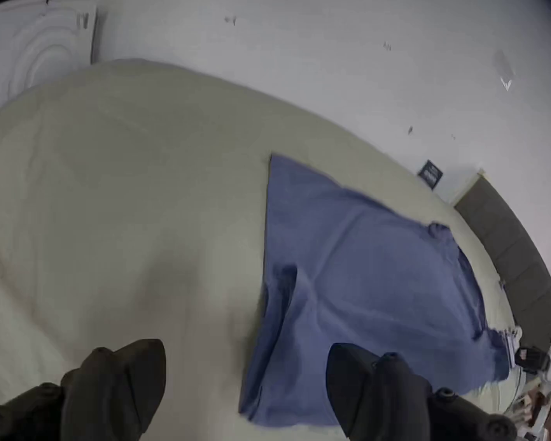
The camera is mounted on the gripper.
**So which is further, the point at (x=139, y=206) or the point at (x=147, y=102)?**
The point at (x=147, y=102)

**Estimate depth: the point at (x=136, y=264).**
Approximately 15.7cm

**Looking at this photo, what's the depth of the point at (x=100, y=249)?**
Approximately 14.8cm

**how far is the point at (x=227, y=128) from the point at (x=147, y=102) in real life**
Approximately 18.8cm

